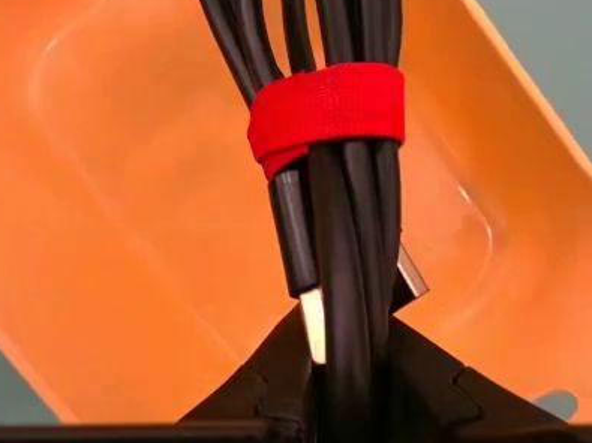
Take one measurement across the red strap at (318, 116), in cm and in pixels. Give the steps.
Actual size ≈ 2.8 cm
Opposite edges: (247, 136), (402, 93)
Apparent size = √((402 − 247)² + (136 − 93)²) = 161 px
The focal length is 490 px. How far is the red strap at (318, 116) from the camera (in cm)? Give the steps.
Depth = focal length × actual size / apparent size = 490 × 2.8 / 161 = 8.5 cm
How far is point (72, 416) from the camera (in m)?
0.109
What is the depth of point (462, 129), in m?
0.174
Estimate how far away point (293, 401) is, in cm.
6.3
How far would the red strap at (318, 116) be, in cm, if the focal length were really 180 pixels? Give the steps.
Depth = focal length × actual size / apparent size = 180 × 2.8 / 161 = 3.1 cm
